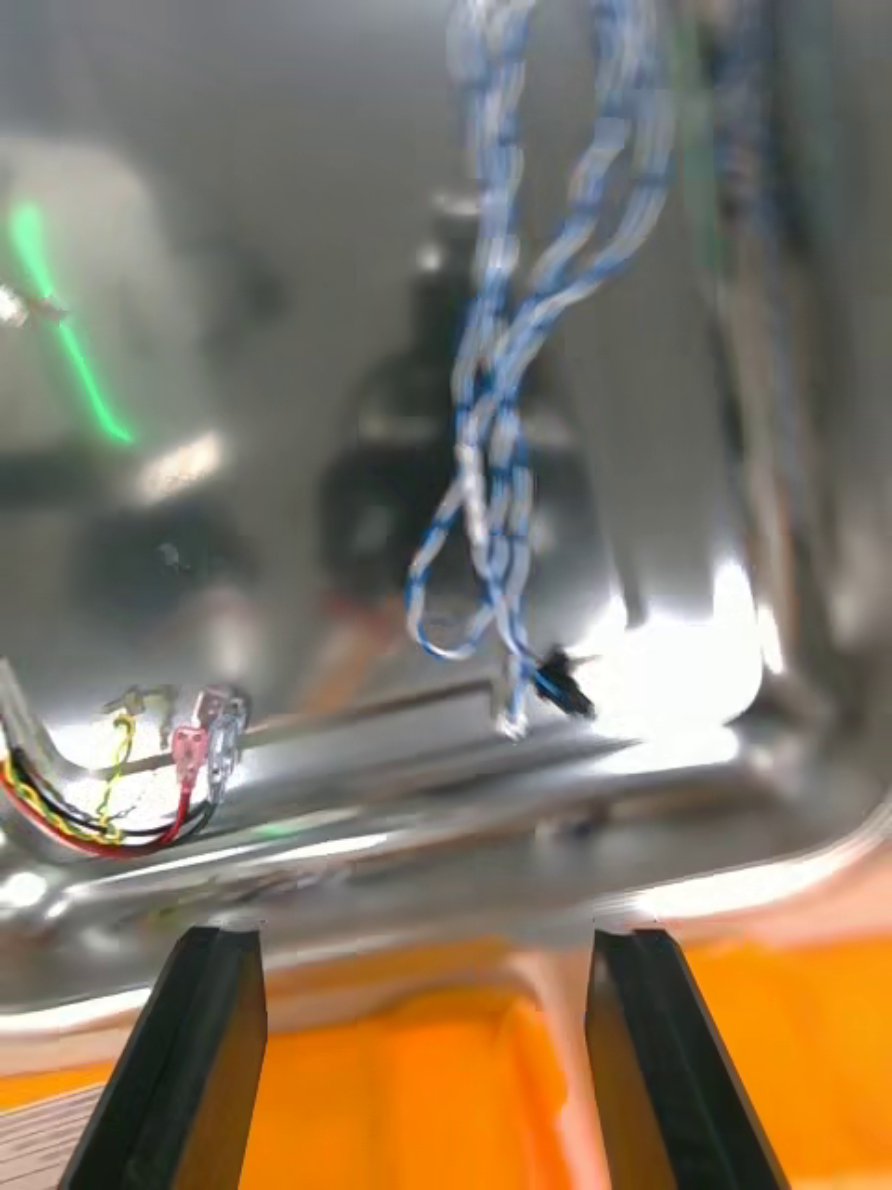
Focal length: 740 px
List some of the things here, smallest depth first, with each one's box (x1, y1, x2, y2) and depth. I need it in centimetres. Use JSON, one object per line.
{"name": "metal tray", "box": [0, 0, 892, 1034], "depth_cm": 14.1}
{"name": "blue white rope", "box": [407, 0, 673, 736], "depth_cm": 15.8}
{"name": "orange plastic object", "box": [686, 939, 892, 1188], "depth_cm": 17.9}
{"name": "wire bundle with connectors", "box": [0, 688, 247, 857], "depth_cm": 18.4}
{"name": "orange plastic object", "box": [242, 989, 571, 1190], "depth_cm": 19.1}

